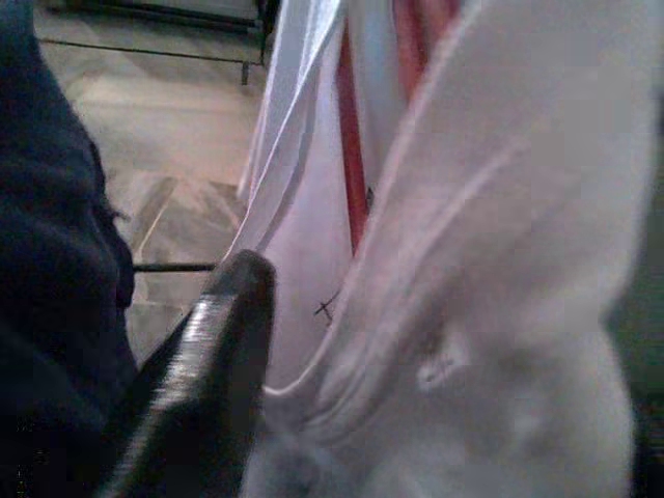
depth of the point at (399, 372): 8 centimetres
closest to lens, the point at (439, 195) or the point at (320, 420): the point at (439, 195)
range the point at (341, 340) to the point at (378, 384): 1 centimetre
